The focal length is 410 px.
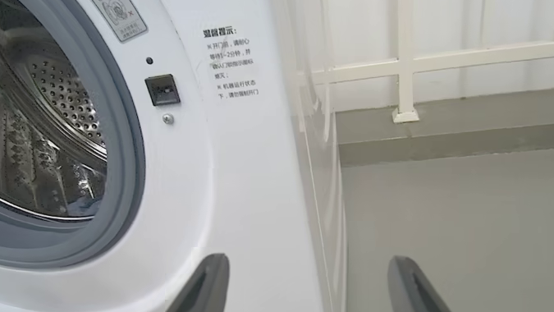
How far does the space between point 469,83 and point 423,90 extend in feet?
0.426

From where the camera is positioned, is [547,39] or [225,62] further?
[547,39]

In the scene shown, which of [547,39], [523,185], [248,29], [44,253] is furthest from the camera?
[547,39]

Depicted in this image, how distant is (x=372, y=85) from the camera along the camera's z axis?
3.738ft

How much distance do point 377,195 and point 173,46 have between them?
727 mm

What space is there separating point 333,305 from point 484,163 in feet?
2.304

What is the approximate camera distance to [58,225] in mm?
484

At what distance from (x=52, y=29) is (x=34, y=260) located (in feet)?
0.826

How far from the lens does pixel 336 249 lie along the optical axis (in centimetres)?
52.4

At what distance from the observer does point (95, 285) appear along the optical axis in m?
0.426

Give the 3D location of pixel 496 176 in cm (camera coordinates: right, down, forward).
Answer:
(50.8, 4.8, 89.9)

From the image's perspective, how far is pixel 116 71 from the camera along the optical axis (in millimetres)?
313

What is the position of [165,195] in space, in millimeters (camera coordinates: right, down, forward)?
(-98, 36, 359)

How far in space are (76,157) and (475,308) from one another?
2.370ft

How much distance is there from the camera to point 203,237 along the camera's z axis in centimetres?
35.2

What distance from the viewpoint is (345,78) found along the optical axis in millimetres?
1054

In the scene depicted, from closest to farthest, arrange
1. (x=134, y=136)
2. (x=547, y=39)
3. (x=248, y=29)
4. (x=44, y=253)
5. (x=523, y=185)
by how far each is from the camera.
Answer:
(x=248, y=29)
(x=134, y=136)
(x=44, y=253)
(x=523, y=185)
(x=547, y=39)

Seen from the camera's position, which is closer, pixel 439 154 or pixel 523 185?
pixel 523 185

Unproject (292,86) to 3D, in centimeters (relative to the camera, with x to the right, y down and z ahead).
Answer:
(1.2, -5.0, 30.0)

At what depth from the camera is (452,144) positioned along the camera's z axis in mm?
1000

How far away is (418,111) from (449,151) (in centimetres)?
18.0

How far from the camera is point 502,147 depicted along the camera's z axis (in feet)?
3.225

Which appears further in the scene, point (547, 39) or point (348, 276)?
point (547, 39)
